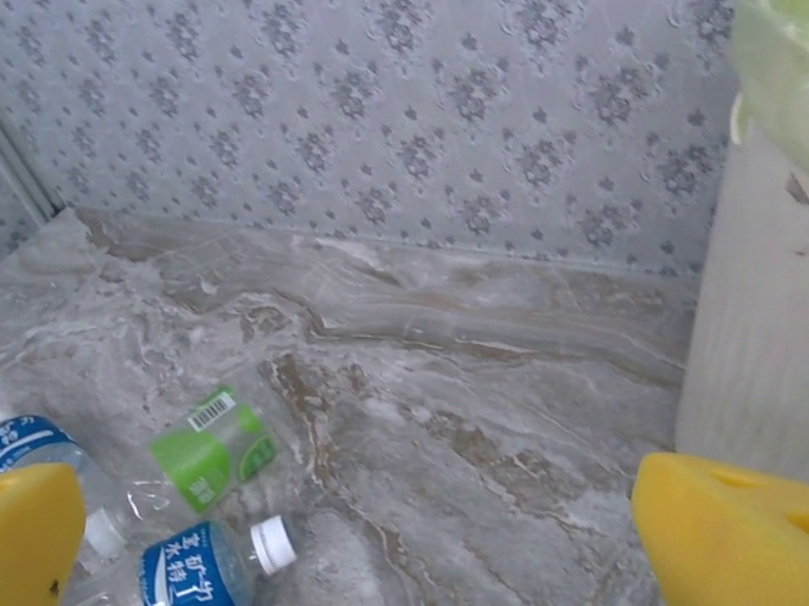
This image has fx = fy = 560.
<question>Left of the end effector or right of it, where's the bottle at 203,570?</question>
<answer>left</answer>
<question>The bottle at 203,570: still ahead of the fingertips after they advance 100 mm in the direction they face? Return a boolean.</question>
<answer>true</answer>
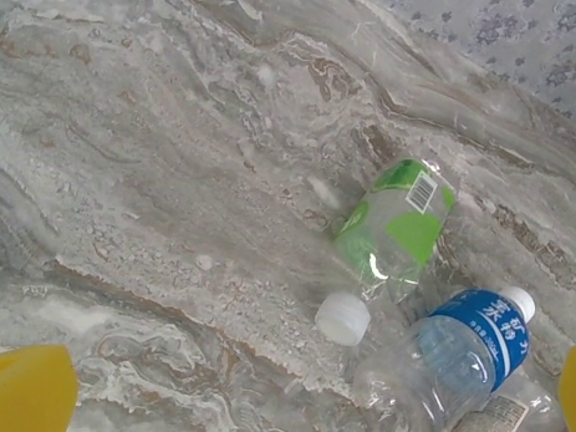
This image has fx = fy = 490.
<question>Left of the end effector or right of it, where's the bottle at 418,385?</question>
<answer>right</answer>
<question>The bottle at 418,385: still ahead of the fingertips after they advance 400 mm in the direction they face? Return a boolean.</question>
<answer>false</answer>
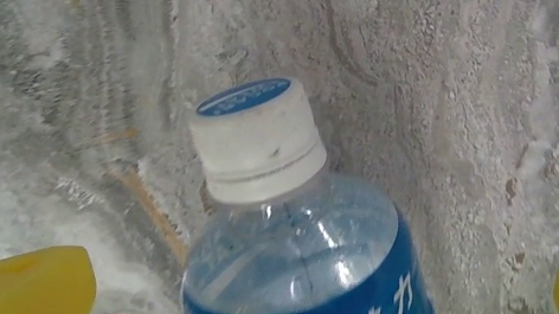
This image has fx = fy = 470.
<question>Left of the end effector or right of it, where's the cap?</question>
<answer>left</answer>
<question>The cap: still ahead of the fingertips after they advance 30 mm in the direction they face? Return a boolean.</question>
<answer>false</answer>
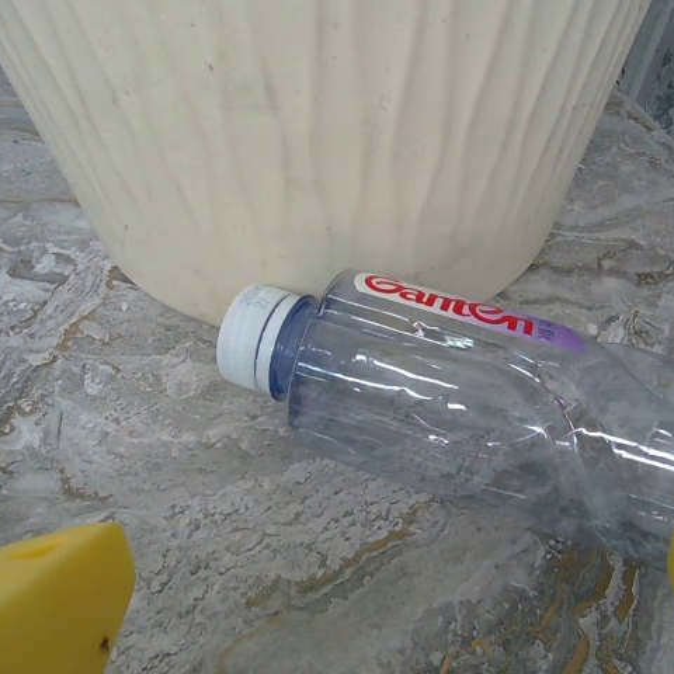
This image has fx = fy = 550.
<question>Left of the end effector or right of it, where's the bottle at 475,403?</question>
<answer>right</answer>
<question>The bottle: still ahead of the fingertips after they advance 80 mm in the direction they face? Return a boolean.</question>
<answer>false</answer>
